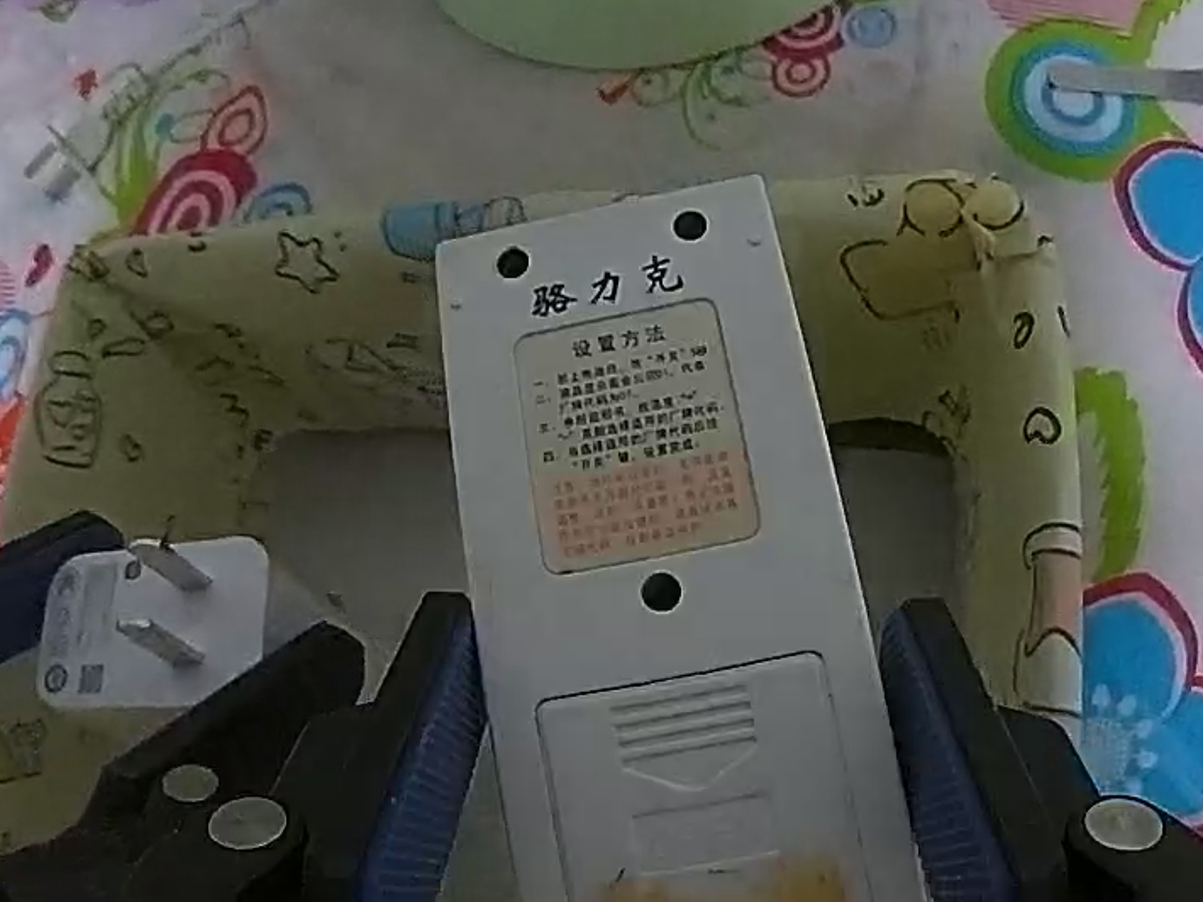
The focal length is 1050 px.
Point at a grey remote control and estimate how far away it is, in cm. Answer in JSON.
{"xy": [675, 657], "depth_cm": 11.1}
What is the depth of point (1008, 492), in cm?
15.3
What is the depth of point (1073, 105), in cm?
27.7
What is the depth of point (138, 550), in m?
0.149
